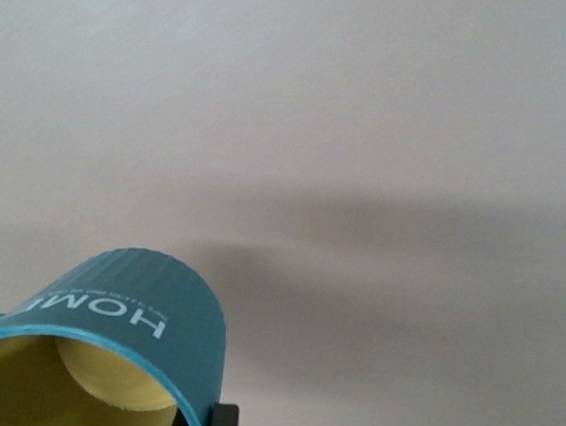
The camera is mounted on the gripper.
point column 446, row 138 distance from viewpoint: 32.0 centimetres.
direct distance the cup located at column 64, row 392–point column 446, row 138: 24.5 centimetres.
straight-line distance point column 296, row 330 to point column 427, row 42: 19.0 centimetres.
